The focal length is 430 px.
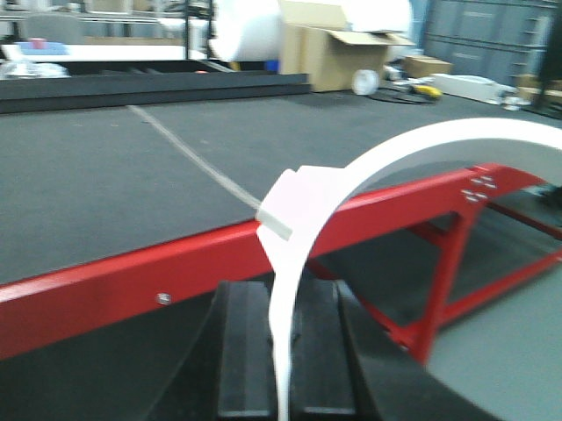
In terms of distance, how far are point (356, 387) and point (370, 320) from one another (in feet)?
0.049

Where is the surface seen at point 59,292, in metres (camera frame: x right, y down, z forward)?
(-0.299, 0.130, 0.588)

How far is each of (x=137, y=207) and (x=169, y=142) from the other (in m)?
0.365

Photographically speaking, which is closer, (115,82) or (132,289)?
(132,289)

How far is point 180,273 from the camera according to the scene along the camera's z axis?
0.687 metres

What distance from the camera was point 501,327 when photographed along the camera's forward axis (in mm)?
1727

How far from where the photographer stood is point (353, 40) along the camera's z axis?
1.675 metres

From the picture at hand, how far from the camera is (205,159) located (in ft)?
3.442

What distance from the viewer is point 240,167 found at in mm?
1022

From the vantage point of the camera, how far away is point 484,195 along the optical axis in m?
1.160

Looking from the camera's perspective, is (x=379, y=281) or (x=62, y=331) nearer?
(x=62, y=331)

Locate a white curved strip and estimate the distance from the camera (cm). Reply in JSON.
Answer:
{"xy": [421, 146], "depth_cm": 13.4}

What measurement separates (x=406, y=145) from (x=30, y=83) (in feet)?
4.461

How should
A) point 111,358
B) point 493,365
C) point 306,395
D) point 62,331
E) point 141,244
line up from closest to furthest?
point 306,395 < point 62,331 < point 141,244 < point 111,358 < point 493,365

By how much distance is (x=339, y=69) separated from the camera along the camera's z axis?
185.9cm

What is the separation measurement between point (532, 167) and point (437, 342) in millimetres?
1647

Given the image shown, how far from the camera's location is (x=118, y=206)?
0.806 metres

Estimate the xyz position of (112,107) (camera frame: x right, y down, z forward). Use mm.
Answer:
(-546, -283, 1410)
